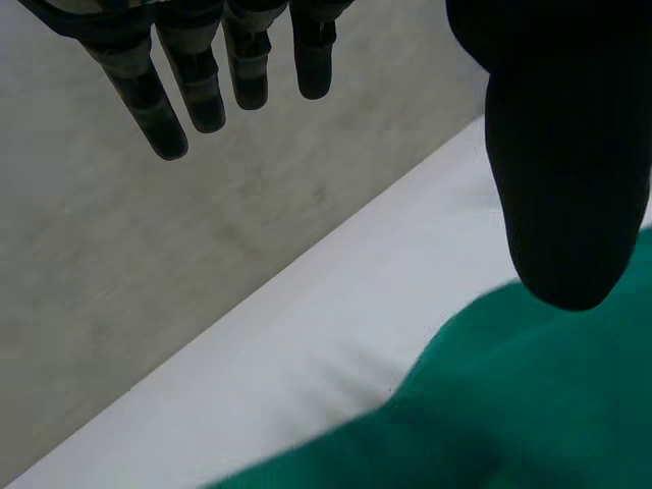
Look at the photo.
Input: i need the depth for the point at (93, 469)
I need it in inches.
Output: About 16.8 in from the camera.
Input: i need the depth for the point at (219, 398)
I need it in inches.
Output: About 15.9 in from the camera.
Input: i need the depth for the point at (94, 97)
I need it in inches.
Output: About 22.5 in from the camera.
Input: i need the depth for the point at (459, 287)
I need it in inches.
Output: About 13.2 in from the camera.
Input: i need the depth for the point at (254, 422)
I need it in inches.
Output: About 13.1 in from the camera.
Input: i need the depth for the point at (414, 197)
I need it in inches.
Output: About 25.3 in from the camera.
